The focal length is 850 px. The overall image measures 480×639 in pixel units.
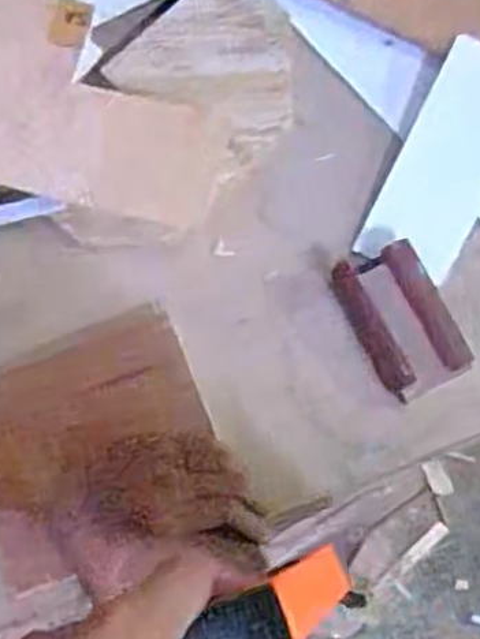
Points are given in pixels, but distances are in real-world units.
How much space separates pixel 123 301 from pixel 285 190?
0.472 feet

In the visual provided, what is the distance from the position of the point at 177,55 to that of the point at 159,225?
13.3 cm

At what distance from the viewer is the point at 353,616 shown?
128.1cm

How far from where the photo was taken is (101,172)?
0.63m

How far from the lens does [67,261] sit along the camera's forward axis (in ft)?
2.09

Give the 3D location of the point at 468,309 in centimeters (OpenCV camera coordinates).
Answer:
(16.3, -0.7, 59.2)

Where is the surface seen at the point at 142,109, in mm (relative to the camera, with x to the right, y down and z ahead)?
(-70, -153, 633)

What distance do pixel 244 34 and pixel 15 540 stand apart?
408 mm

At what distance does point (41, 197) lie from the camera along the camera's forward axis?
629mm

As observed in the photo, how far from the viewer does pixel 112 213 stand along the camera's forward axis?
62.8cm

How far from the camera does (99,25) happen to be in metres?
0.67

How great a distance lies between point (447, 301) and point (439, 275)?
2.0cm

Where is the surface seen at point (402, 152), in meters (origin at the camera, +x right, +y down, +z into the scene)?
(0.121, -0.124, 0.624)

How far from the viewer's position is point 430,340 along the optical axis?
0.58 m

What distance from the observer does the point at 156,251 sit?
631 mm

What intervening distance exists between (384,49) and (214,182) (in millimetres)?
173

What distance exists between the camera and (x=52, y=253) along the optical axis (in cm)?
63.7

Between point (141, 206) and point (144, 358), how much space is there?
0.364 feet
